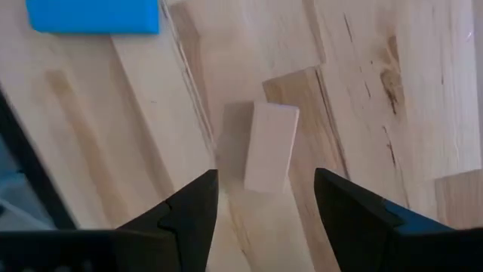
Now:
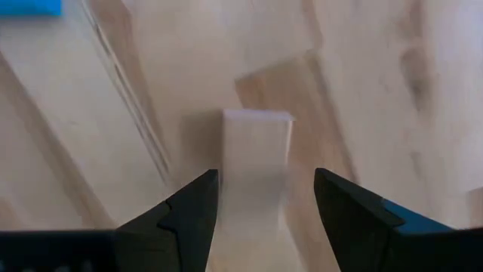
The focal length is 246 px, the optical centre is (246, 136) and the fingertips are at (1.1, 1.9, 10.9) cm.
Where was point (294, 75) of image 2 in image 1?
[304, 81]
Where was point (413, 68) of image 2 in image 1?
[389, 82]
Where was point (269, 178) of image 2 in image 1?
[280, 151]
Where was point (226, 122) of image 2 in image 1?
[255, 111]
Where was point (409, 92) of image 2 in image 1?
[386, 99]
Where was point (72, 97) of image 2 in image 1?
[155, 86]
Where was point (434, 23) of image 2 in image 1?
[405, 52]
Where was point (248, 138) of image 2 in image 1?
[269, 122]
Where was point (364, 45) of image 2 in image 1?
[354, 64]
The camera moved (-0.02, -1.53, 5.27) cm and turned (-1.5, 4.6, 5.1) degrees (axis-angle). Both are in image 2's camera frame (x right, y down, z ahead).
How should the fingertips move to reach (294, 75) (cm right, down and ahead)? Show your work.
In image 1: (304, 81)
Lens distortion: small
Corrected for the turn = (304, 81) rotated by (1.5, -4.6, -5.1) degrees = (278, 71)
Shift in x = 278 - 294 = -16 px
Pixels from centre = 278 - 246 = 32 px
Depth = (focal length * move right - pixels from centre * move ahead) / shift = (246 * (-0.02) - 32 * 5.27) / (-16) = (-4.92 - 168.64) / (-16) = -173.56 / (-16) = 10.8 cm
Right of the camera = (x - centre x) * depth / focal length = (294 - 246) * 10.8 / 246 = 2.1 cm
Down from the camera = (y - centre y) * depth / focal length = (75 - 136) * 10.8 / 246 = -2.7 cm
Offset = (right, down, depth) - fingertips = (2.1, -2.7, 10.8) - (1.1, 1.9, 10.9) = (1.0, -4.6, -0.1) cm
Is that point where the fingertips would close? no
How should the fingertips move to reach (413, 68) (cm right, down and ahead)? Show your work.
In image 1: (389, 82)
Lens distortion: small
Corrected for the turn = (389, 82) rotated by (1.5, -4.6, -5.1) degrees = (359, 66)
Shift in x = 359 - 413 = -54 px
Pixels from centre = 359 - 246 = 113 px
Depth = (focal length * move right - pixels from centre * move ahead) / shift = (246 * (-0.02) - 113 * 5.27) / (-54) = (-4.92 - 595.51) / (-54) = -600.43 / (-54) = 11.1 cm
Right of the camera = (x - centre x) * depth / focal length = (413 - 246) * 11.1 / 246 = 7.5 cm
Down from the camera = (y - centre y) * depth / focal length = (68 - 136) * 11.1 / 246 = -3.1 cm
Offset = (right, down, depth) - fingertips = (7.5, -3.1, 11.1) - (1.1, 1.9, 10.9) = (6.4, -5.0, 0.2) cm
Is that point where the fingertips would close? no
